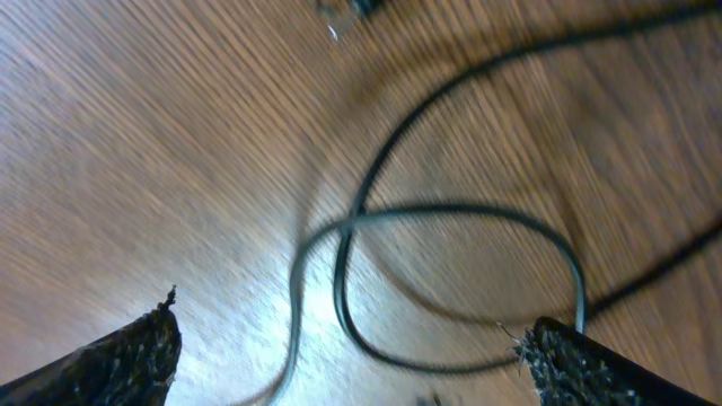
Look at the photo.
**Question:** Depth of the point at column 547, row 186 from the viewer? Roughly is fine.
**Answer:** 0.11 m

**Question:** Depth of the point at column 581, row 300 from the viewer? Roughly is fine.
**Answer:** 0.13 m

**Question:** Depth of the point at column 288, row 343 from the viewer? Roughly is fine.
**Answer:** 0.14 m

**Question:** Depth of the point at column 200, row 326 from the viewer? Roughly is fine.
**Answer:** 0.14 m

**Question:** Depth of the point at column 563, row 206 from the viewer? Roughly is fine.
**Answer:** 0.11 m

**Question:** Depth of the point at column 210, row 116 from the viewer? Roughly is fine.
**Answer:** 0.10 m

